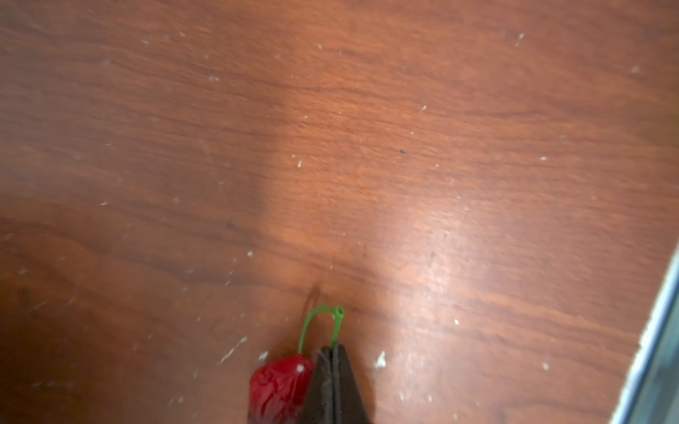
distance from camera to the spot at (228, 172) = 4.3 inches
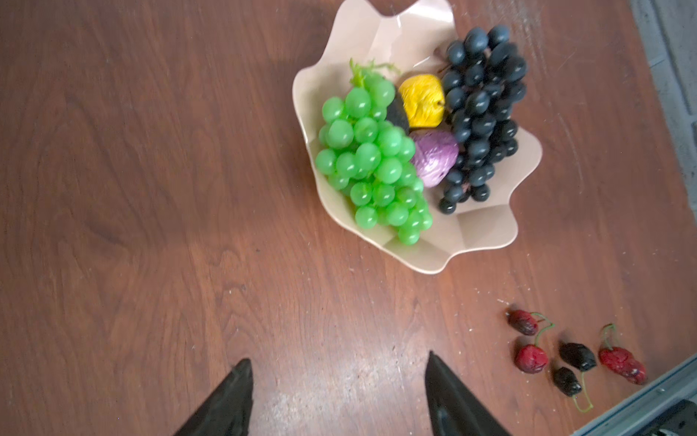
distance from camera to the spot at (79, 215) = 8.1 inches
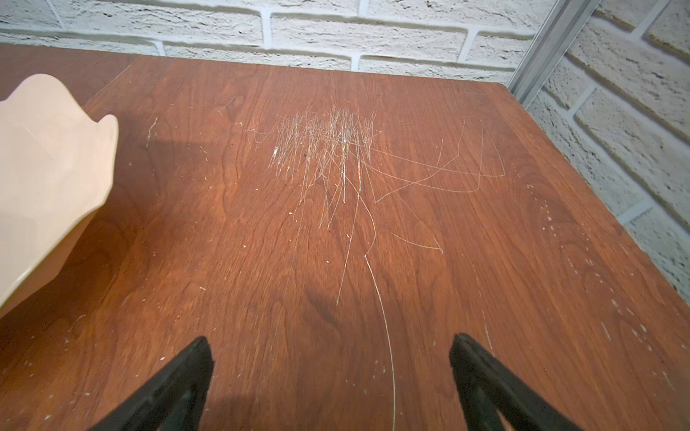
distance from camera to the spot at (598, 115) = 12.2 inches
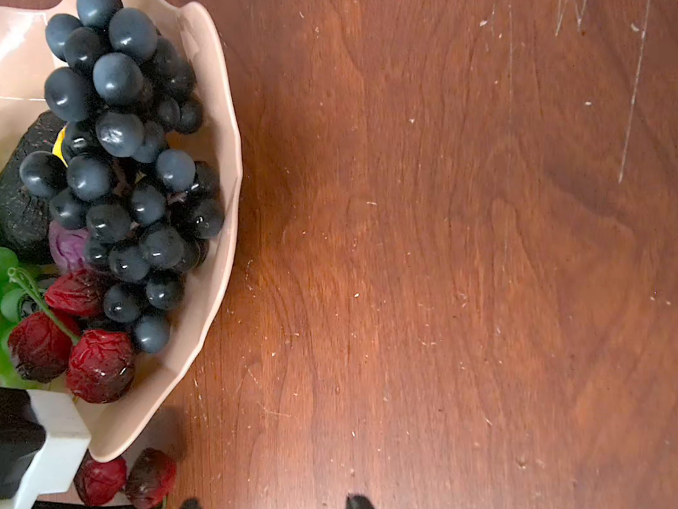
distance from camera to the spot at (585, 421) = 7.2 inches
